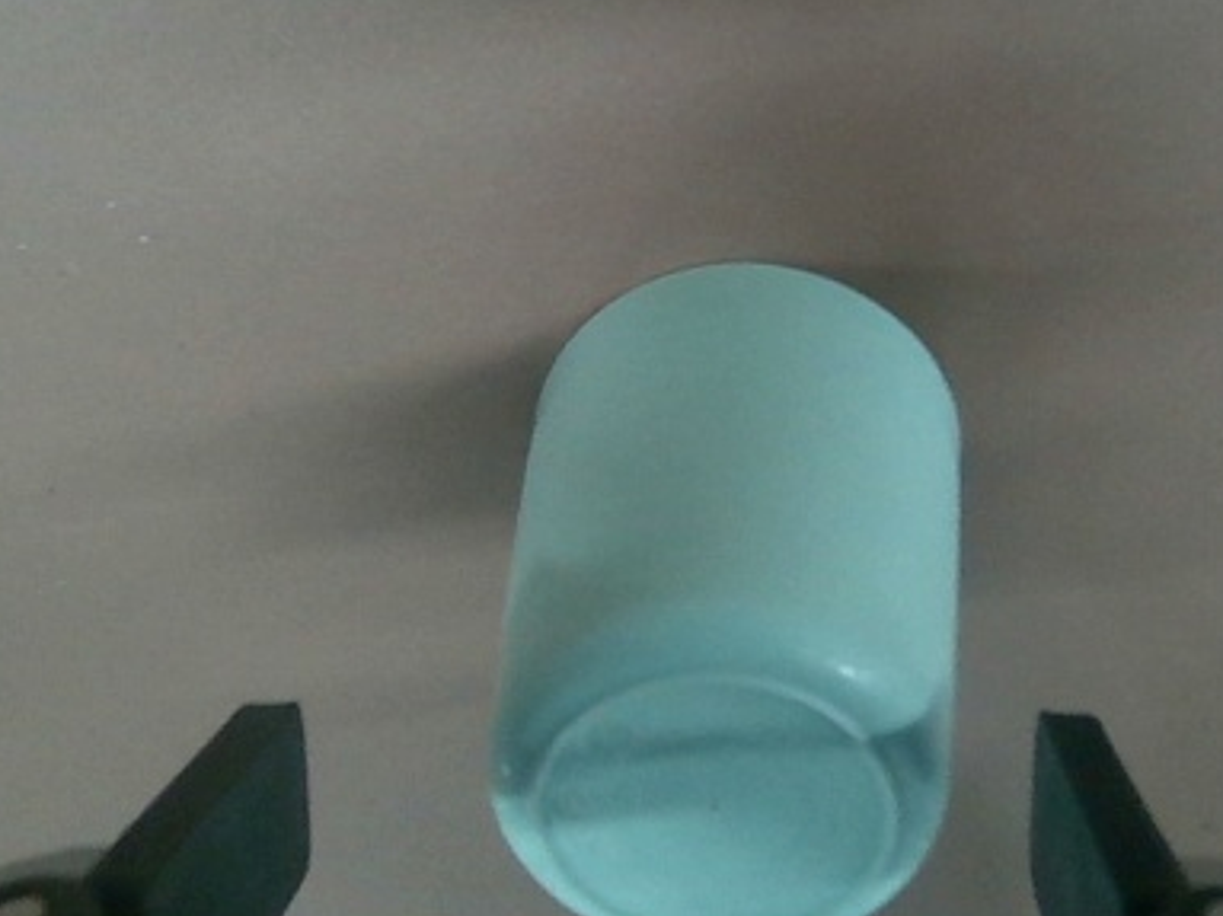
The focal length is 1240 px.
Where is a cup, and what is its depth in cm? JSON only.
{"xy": [732, 582], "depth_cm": 14.4}
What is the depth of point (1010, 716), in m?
0.248
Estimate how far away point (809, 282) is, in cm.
20.9
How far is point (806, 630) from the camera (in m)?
0.140
